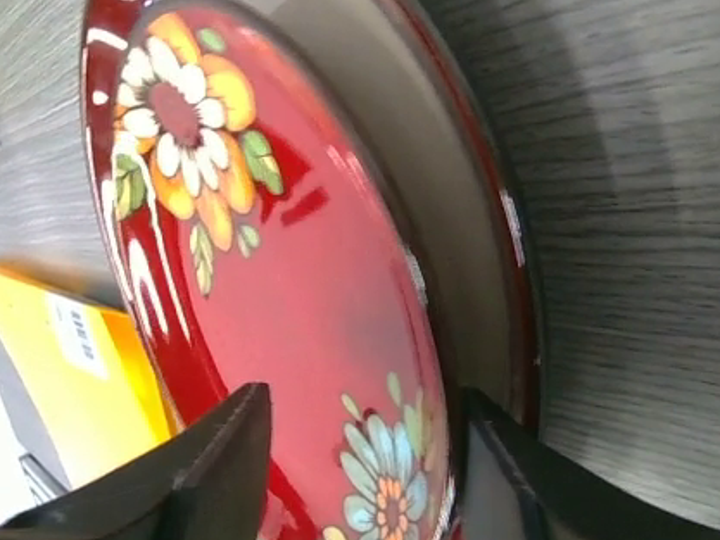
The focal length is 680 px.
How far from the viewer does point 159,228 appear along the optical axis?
0.228 meters

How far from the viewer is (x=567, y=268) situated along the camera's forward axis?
134mm

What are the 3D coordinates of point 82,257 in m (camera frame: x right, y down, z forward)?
(-0.152, -0.006, 0.373)

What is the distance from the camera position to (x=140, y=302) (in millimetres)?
250

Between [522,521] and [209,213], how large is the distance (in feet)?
0.481

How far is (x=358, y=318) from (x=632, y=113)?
7.2 cm

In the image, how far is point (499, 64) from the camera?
13.2 cm

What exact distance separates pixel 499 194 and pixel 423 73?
2.4 centimetres

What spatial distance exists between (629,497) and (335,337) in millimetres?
96

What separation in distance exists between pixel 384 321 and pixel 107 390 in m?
0.255

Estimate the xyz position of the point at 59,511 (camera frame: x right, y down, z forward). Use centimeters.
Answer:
(-3.4, 2.7, 7.4)

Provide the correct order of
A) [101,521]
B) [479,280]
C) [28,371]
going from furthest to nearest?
[28,371]
[479,280]
[101,521]

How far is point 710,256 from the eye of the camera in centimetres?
11.1

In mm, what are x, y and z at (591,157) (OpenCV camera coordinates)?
(42, -20, 123)

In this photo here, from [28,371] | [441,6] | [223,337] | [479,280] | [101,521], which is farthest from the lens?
[28,371]

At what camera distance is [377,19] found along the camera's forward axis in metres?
0.121

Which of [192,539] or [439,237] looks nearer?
[192,539]

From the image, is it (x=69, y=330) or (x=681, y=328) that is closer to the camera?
(x=681, y=328)

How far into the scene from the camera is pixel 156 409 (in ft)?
1.091

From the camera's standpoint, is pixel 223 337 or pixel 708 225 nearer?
pixel 708 225

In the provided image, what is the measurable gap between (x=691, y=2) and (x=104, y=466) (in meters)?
0.447

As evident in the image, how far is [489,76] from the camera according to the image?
13.5 centimetres

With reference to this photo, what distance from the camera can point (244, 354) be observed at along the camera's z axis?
0.698ft
